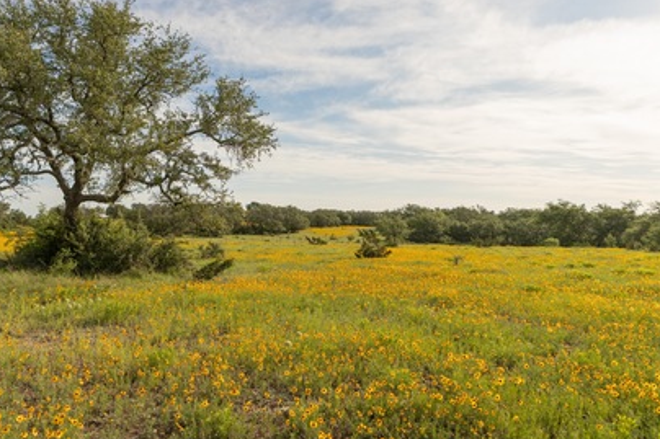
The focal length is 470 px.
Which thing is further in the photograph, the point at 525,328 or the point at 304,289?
the point at 304,289

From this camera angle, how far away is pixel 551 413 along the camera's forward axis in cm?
674

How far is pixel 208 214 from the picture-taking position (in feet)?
68.1

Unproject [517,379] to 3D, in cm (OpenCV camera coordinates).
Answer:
(288, 249, 794)

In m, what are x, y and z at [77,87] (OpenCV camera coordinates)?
(-10.29, -5.36, 17.61)

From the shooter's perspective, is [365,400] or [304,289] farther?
[304,289]

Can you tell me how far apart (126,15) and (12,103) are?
5702 millimetres

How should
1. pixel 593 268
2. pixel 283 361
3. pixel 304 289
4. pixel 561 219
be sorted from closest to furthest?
pixel 283 361, pixel 304 289, pixel 593 268, pixel 561 219

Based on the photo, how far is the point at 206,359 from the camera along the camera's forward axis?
8.45m

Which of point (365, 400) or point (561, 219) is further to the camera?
point (561, 219)

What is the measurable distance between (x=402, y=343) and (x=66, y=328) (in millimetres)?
7546

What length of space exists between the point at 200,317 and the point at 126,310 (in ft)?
7.18

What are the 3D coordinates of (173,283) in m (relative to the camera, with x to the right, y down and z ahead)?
(-5.95, 2.38, 17.31)

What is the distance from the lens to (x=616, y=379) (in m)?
8.31

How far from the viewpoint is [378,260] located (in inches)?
1162

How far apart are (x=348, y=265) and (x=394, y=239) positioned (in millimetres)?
27847

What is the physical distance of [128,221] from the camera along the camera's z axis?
2135 cm

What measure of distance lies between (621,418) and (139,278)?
1621cm

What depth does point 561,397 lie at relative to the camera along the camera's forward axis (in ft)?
24.0

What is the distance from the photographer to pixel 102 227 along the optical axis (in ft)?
61.9

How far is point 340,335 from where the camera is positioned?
9973mm

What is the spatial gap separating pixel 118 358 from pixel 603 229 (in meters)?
73.4

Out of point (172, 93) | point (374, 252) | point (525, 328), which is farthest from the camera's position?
point (374, 252)
